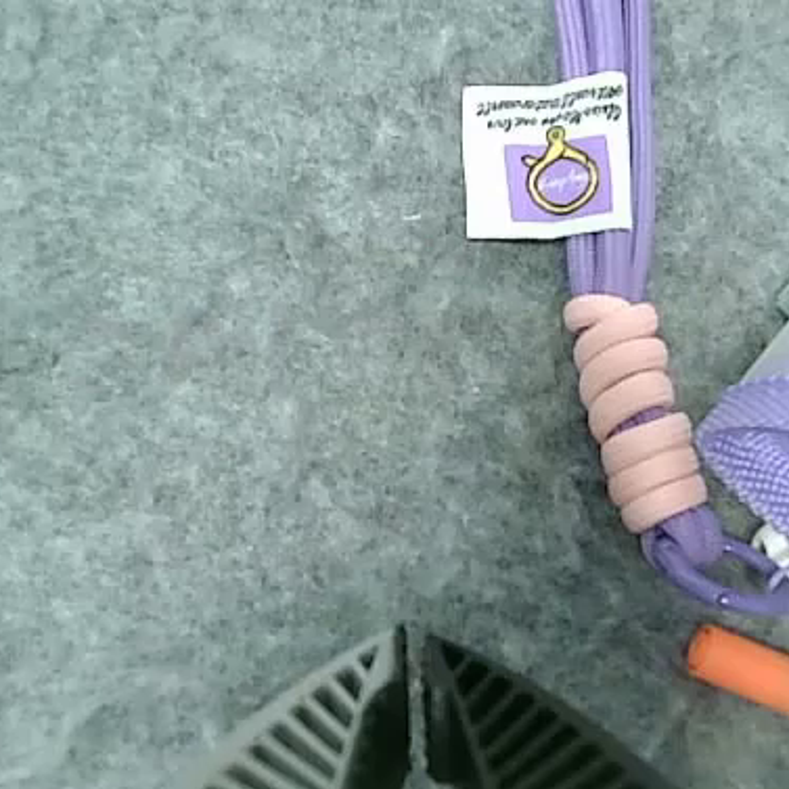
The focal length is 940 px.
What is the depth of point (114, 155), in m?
0.16
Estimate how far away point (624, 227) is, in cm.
17.7
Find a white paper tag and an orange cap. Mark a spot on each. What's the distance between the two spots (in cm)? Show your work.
White paper tag: pixel (545, 147), depth ≈ 17.7 cm
Orange cap: pixel (777, 681), depth ≈ 15.6 cm
Difference in the image plane ≈ 10.3 cm
Depth difference = 17.7 - 15.6 = 2.1 cm
Straight-line distance = sqrt(difference in the image plane^2 + depth difference^2) = sqrt(10.3^2 + 2.1^2) = 10.5 cm
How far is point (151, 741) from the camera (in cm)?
14.0
